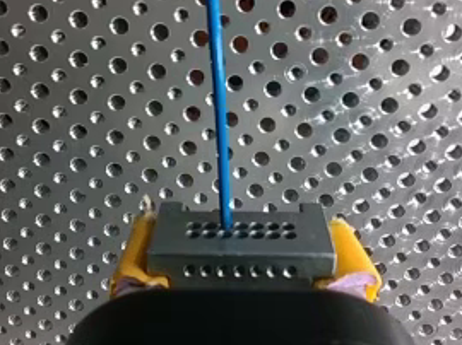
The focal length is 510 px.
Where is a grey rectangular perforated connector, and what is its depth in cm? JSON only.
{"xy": [274, 251], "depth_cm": 11.5}
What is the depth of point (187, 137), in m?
0.278
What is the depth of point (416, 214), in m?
0.291
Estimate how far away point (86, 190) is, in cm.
29.5
